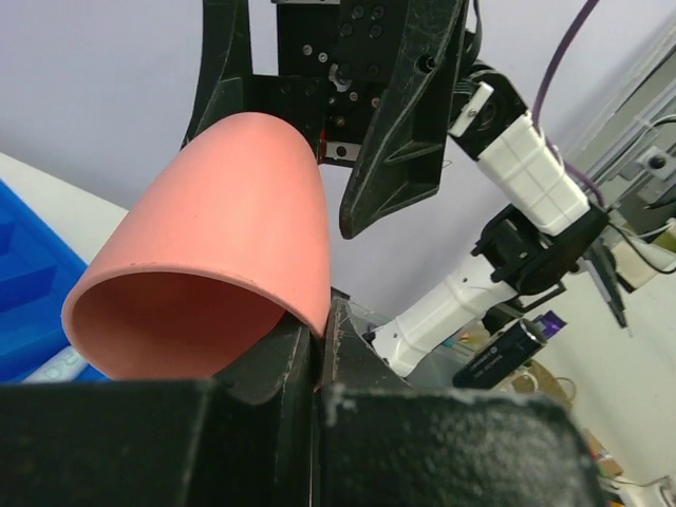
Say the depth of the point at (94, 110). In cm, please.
It's 67.8 cm away.
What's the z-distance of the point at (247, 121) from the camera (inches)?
About 6.7 in from the camera.
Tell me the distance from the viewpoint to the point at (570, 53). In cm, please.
About 66.5 cm from the camera.
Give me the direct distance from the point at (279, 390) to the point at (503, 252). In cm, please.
The distance is about 48.2 cm.
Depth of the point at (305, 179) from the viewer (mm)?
Roughly 160 mm.
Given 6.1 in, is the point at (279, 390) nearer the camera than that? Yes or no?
Yes.
